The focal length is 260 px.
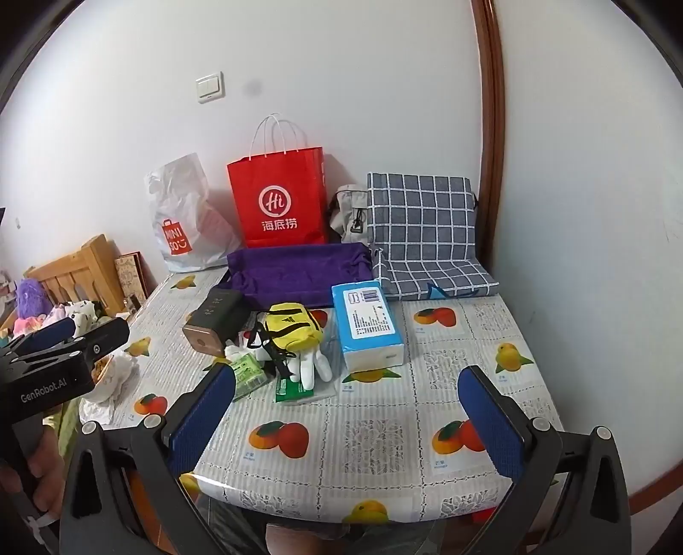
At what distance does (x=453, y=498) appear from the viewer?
0.22m

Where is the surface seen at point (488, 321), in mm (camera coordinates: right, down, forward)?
(273, 60, 457)

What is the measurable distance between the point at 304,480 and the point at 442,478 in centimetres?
17.0

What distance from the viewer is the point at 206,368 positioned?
0.40 meters

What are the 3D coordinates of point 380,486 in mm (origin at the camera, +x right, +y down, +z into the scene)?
(40, 233, 248)

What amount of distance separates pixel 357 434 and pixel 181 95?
0.96m

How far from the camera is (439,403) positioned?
13.15 inches

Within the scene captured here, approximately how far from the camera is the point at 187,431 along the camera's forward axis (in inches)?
2.50

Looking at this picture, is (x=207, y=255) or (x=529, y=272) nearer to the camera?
(x=529, y=272)

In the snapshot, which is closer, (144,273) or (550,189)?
(550,189)

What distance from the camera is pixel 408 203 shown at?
58.0cm

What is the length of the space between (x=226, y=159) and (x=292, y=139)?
0.21m

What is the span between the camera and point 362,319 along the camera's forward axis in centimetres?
40.3

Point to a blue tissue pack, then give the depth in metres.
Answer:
(369,326), 0.391 metres

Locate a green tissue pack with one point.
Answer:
(247, 371)

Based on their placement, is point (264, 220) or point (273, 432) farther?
point (264, 220)

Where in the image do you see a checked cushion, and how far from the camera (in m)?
(427,234), 0.597 m

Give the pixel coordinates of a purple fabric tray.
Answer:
(298,273)

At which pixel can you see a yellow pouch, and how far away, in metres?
(294,331), 0.363 metres

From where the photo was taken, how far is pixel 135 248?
807mm

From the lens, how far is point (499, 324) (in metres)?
0.45

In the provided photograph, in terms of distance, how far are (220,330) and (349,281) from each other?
0.29m
